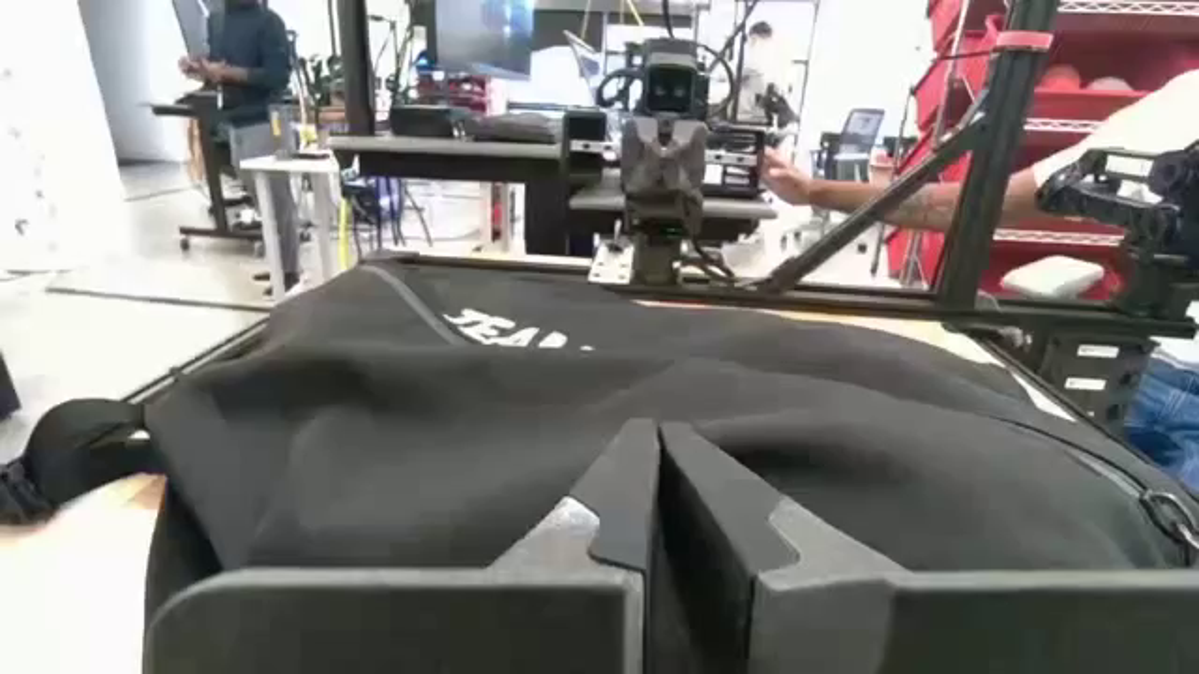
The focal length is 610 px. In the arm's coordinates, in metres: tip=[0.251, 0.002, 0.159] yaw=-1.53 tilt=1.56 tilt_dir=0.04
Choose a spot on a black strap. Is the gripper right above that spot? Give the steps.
Black strap: at (85, 452)
Going straight down, the gripper lands: below the picture
Offset right in the picture ≈ -0.310 m
Offset up in the picture ≈ 0.207 m
Picture right, in the arm's axes = (cos(yaw), sin(yaw)) = (cos(-1.53), sin(-1.53)) = (0.041, -0.999)
Picture up, in the arm's axes = (-sin(yaw), cos(yaw)) = (0.999, 0.041)
Move = offset right × picture right + offset up × picture up = -0.310 × (0.041, -0.999) + 0.207 × (0.999, 0.041) = (0.194, 0.318) m
Goal = tip + move = (0.251, 0.002) + (0.194, 0.318) = (0.445, 0.320) m
Distance to move = √(0.194² + 0.318²) = 0.373 m
Lined up (within 0.02 m)? 0.373 ≥ 0.02, so no
